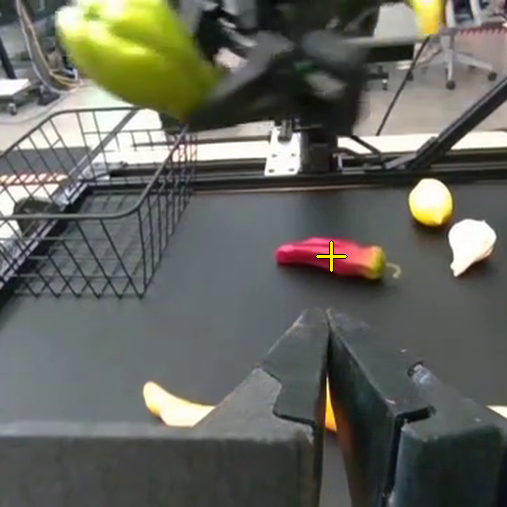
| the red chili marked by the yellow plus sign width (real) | 0.039 m |
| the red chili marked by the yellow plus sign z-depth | 0.499 m |
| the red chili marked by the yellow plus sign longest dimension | 0.124 m |
